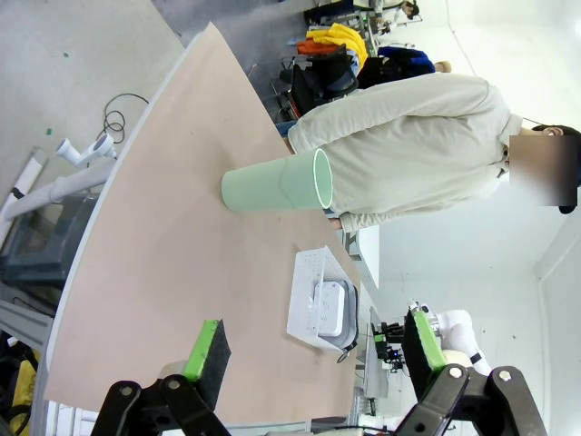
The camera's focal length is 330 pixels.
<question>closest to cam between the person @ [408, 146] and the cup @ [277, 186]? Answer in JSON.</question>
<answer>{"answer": "cup"}</answer>
